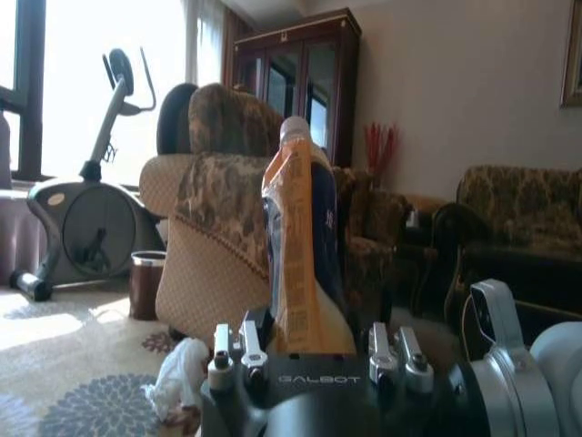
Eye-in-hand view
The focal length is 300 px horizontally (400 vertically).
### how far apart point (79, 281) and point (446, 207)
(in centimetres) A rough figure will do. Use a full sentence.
Point (79, 281) and point (446, 207) are 249 cm apart.

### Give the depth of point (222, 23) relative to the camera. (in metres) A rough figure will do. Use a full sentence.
Relative to the camera, point (222, 23) sits at a depth of 3.79 m.

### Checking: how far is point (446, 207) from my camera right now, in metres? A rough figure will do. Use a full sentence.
The camera sees point (446, 207) at a depth of 2.00 m.

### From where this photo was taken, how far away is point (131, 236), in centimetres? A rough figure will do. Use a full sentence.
Seen from the camera, point (131, 236) lies at a depth of 219 cm.

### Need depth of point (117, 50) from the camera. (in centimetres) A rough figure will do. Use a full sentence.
Point (117, 50) sits 209 cm from the camera.

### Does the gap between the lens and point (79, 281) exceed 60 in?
yes

